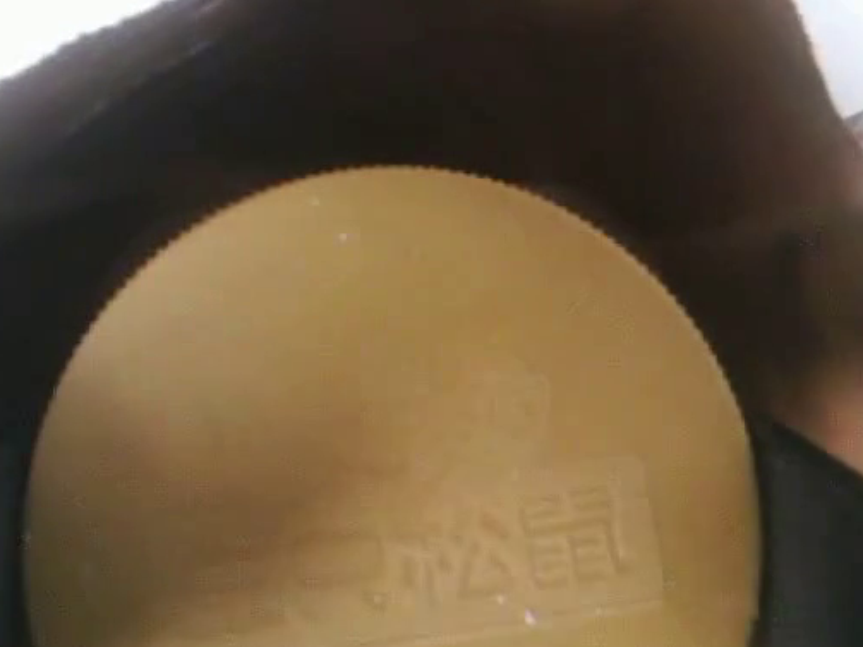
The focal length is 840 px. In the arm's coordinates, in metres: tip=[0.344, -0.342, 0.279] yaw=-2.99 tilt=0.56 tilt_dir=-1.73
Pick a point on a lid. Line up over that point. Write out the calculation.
Lid: pixel (388, 443)
Spot straight below the gripper: (397, 475)
Gap right in the image ≈ -0.005 m
Gap up in the image ≈ 0.005 m
Image right, in the arm's axes = (cos(yaw), sin(yaw)) = (cos(-2.99), sin(-2.99)) = (-0.989, -0.151)
Image up, in the arm's axes = (-sin(yaw), cos(yaw)) = (0.151, -0.989)
Move = gap right · image right + gap up · image up = -0.005 · (-0.989, -0.151) + 0.005 · (0.151, -0.989) = (0.006, -0.004) m
Goal = tip + move = (0.344, -0.342) + (0.006, -0.004) = (0.350, -0.346) m
Length of the move = √(0.006² + (-0.004)²) = 0.007 m
Lined up to begin with (within 0.02 m)? 0.007 < 0.02, so yes
